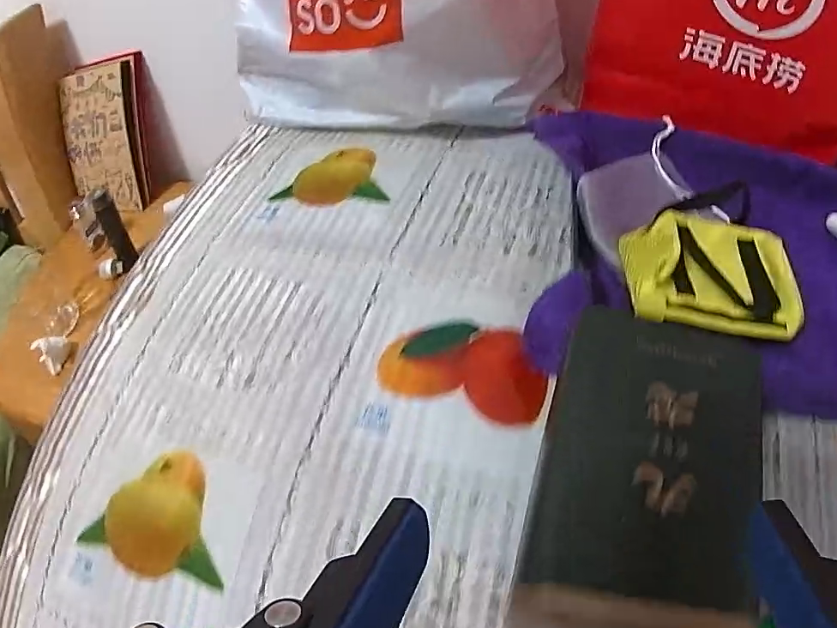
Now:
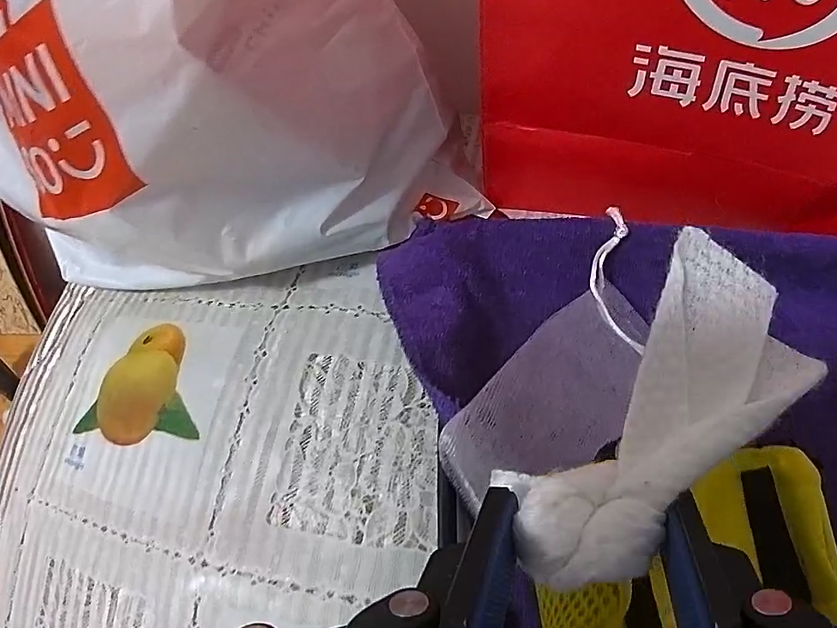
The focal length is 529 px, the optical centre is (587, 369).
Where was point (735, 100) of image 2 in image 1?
[741, 67]
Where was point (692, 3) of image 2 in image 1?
[720, 8]
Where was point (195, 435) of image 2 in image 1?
[385, 202]
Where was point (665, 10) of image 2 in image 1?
[704, 10]
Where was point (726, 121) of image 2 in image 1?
[736, 79]
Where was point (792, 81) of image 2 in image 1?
[775, 57]
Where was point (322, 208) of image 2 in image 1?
[494, 89]
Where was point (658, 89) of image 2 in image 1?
[696, 56]
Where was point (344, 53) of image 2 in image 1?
[527, 4]
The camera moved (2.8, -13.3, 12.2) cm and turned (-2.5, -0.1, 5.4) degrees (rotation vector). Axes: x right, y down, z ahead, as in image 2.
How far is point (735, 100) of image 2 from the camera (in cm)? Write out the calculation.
Same point in image 1: (741, 67)
Lens distortion: too large to triangulate
Depth ≈ 20.5 cm
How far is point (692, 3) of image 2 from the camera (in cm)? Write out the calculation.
Same point in image 1: (720, 8)
Lens distortion: too large to triangulate
Depth ≈ 16.8 cm
